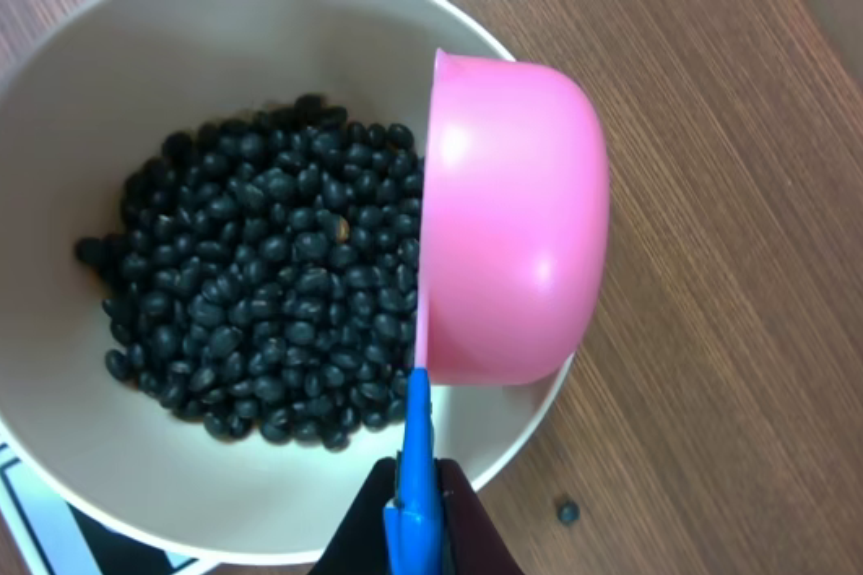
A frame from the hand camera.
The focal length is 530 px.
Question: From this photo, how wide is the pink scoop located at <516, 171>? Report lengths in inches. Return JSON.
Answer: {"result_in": 1.5}

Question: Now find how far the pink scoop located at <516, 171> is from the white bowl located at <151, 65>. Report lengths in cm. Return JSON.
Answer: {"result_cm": 12.9}

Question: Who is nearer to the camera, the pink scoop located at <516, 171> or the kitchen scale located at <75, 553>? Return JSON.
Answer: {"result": "pink scoop"}

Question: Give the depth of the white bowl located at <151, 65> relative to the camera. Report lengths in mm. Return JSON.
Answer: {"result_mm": 164}

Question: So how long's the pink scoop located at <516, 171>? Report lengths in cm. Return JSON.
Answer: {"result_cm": 7.0}

